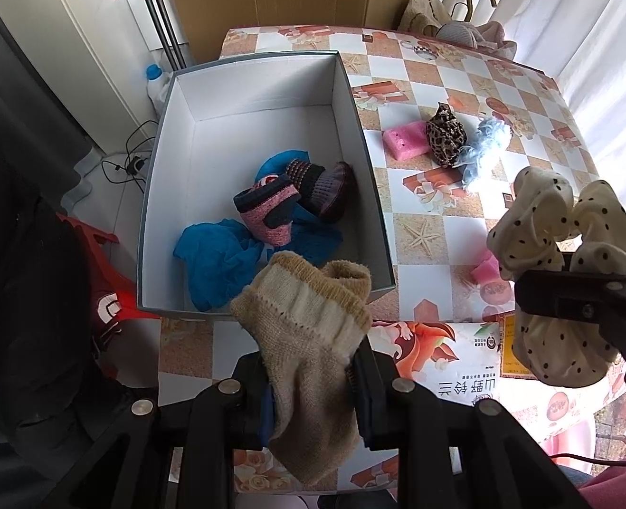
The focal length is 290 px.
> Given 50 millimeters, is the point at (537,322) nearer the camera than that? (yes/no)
No
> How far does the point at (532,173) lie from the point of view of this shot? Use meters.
0.091 meters or so.
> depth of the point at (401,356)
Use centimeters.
Depth: 22.1 centimeters.
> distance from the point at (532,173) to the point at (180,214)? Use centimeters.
Approximately 32.0 centimeters.
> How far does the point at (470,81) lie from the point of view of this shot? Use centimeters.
I'd say 41.2 centimeters.
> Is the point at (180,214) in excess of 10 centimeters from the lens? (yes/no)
Yes
